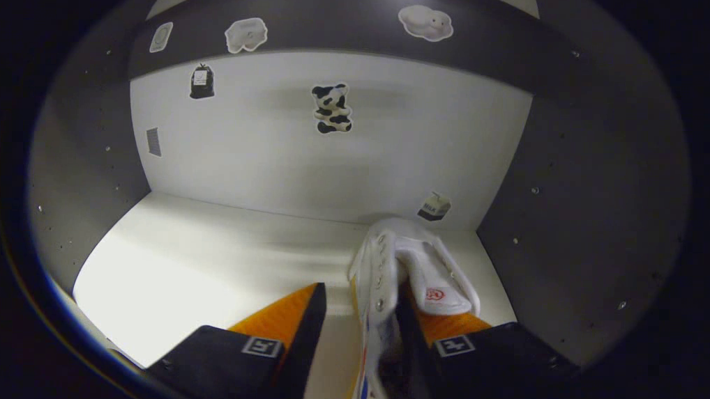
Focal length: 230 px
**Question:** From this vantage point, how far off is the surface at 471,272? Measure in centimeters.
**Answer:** About 21.4 centimeters

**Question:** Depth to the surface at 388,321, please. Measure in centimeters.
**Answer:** About 10.6 centimeters

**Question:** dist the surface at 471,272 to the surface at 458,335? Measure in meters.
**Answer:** About 0.163 meters

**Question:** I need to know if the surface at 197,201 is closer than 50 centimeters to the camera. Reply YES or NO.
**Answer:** YES

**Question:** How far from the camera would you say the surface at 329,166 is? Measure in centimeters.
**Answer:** About 22.7 centimeters

